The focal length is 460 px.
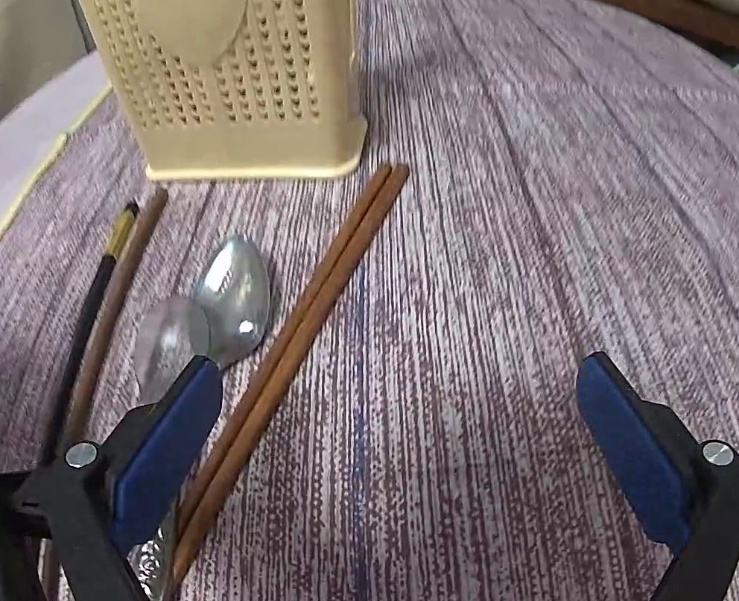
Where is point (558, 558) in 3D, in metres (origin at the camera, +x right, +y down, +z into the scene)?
(0.055, 0.082, 0.117)

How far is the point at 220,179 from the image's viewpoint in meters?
0.24

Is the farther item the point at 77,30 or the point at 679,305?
the point at 77,30

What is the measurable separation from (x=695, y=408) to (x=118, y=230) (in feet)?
0.91

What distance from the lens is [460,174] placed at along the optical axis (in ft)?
0.75

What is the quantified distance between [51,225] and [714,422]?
1.153 feet

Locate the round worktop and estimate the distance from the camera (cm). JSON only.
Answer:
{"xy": [585, 211], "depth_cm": 20.4}

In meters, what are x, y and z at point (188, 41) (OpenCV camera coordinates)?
(-0.085, -0.114, 0.173)

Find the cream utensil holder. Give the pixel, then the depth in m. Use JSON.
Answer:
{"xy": [234, 45], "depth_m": 0.176}

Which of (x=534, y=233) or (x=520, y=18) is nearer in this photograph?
(x=534, y=233)

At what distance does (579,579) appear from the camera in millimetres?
112

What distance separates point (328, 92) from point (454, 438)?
0.515ft

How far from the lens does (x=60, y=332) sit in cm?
18.4

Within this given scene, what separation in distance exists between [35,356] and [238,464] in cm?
12.2

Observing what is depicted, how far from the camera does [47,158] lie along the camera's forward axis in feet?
0.93

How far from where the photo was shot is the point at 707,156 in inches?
8.78

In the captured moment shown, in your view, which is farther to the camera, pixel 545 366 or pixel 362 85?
pixel 362 85

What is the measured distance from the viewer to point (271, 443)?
151 millimetres

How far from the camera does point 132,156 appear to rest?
0.878 feet
